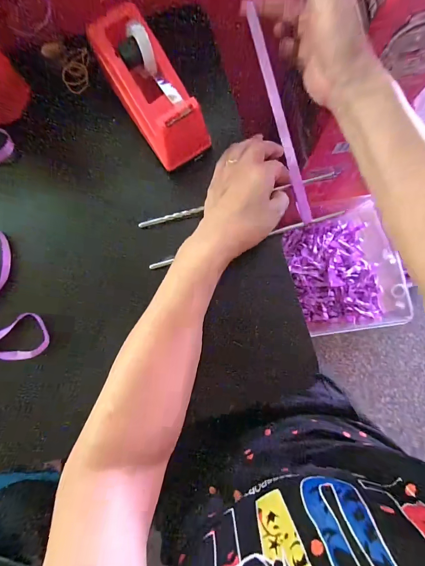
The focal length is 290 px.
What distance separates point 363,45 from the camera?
25.5 cm

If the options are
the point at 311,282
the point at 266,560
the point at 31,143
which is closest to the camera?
the point at 266,560

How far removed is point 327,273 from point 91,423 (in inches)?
24.77

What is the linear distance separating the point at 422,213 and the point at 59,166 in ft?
1.436

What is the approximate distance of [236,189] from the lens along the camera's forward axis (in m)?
0.278

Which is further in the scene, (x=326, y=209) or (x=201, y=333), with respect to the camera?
(x=326, y=209)

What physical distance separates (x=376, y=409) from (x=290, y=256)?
0.696m

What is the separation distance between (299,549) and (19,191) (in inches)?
18.97

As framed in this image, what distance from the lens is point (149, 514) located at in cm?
23.6

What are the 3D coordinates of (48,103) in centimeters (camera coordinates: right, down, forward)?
(-21.3, -23.2, 37.9)

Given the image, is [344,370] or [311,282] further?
[344,370]

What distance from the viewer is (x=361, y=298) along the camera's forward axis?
0.728m

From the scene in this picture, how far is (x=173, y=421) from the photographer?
262mm

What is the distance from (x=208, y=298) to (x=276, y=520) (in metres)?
0.195

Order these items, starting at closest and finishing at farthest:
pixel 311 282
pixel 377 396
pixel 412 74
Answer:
pixel 412 74 → pixel 311 282 → pixel 377 396

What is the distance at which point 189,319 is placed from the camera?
0.864 feet

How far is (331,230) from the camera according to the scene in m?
0.775

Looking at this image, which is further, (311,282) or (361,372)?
(361,372)

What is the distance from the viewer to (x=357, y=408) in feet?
3.404

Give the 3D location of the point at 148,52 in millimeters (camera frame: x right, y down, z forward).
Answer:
(-63, -226, 289)

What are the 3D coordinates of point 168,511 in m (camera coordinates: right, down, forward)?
(-0.050, 0.260, 0.327)

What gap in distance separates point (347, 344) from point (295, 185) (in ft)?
2.935

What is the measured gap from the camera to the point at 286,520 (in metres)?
0.237
